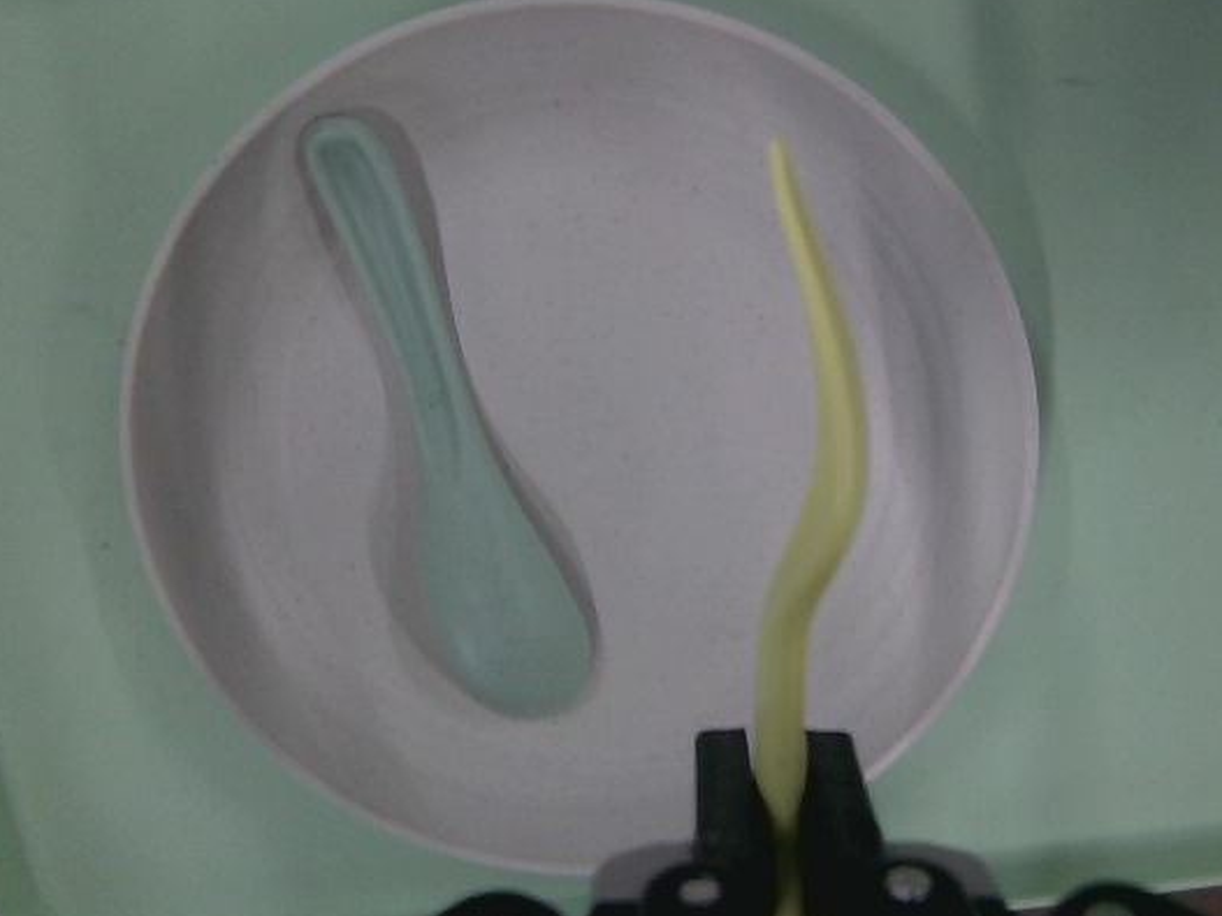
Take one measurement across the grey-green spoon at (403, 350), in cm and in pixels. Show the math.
Physical size ≈ 14.7 cm
Endpoints: (317, 122), (543, 716)
Size in pixels = √((543 - 317)² + (716 - 122)²) = 636 px
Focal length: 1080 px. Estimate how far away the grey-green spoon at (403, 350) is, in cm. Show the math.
Depth = focal length · physical size / size in pixels = 1080 · 14.7 / 636 = 25.0 cm
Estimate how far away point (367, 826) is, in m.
0.274
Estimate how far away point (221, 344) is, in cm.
24.0
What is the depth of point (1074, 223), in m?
0.246
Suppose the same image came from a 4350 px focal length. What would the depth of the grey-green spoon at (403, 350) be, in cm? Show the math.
Depth = focal length · physical size / size in pixels = 4350 · 14.7 / 636 = 100.5 cm
